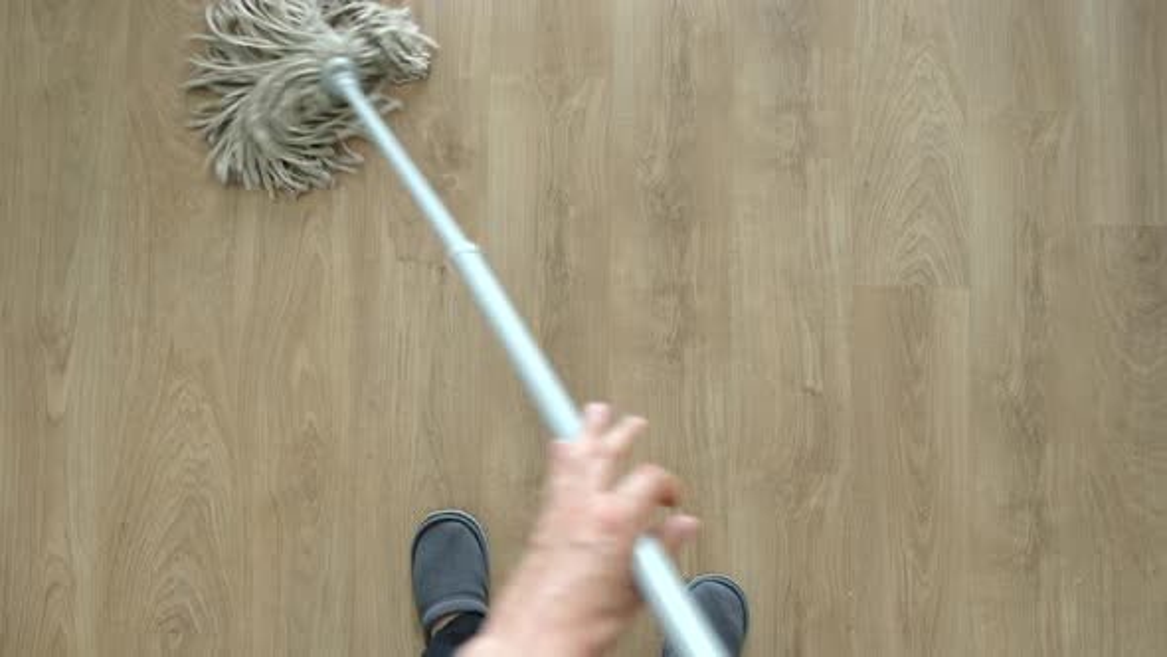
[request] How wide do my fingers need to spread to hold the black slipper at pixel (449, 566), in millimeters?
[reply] 110
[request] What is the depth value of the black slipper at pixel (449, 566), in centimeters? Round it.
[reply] 154
